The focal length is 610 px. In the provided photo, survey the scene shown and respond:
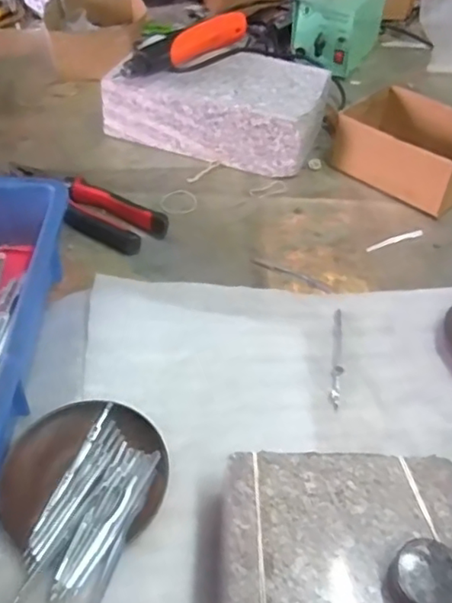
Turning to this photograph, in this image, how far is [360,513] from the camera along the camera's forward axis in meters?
0.373

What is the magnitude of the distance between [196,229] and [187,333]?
0.537 ft

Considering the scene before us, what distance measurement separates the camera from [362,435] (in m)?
0.478

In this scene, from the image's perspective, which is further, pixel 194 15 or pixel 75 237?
pixel 194 15

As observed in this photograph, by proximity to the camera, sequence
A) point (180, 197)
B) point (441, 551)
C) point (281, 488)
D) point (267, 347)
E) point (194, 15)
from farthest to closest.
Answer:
1. point (194, 15)
2. point (180, 197)
3. point (267, 347)
4. point (281, 488)
5. point (441, 551)

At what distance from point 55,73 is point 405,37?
23.25 inches

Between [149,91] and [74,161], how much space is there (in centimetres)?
12.3

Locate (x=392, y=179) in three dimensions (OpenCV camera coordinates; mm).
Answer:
(187, -137, 679)

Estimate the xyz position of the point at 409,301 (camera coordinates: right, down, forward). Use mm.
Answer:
(175, -1, 582)

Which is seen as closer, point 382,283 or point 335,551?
point 335,551

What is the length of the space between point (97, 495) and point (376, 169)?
0.465 m

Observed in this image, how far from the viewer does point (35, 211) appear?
572 millimetres

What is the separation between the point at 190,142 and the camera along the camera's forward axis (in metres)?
0.718

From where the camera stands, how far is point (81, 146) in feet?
2.425

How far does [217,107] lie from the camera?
2.219ft

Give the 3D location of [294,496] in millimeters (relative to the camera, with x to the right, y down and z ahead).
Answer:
(42, 120, 378)

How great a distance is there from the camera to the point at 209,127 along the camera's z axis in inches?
27.35

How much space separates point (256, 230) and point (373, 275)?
13.1cm

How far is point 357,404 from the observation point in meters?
0.498

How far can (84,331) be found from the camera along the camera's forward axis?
0.504 metres

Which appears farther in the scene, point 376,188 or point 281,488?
point 376,188

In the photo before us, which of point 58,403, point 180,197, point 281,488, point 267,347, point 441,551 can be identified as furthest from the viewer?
point 180,197

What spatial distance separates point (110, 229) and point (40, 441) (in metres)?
0.248
